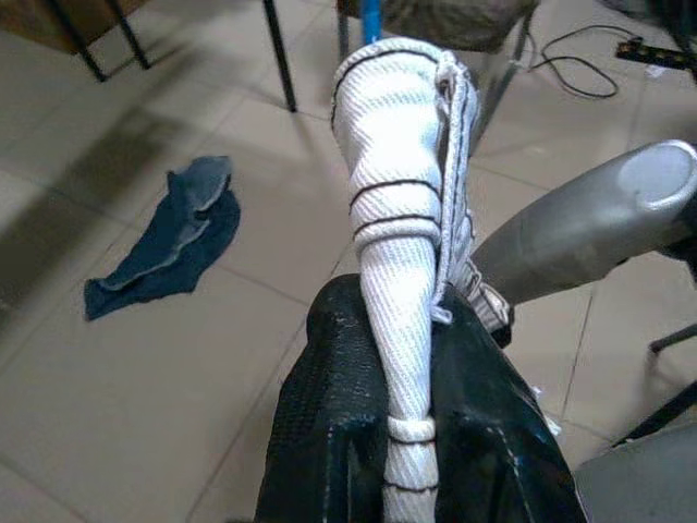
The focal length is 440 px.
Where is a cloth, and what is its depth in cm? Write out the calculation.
Pixel: (192, 228)
Edges: (126, 305), (231, 165)
Apparent span = √((231 - 126)² + (305 - 165)²) = 175 px
Actual span ≈ 42.6 cm
Depth = focal length · actual span / apparent span = 440 · 42.6 / 175 = 107.1 cm
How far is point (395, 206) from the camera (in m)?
0.07
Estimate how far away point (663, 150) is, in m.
0.33
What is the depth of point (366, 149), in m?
0.07
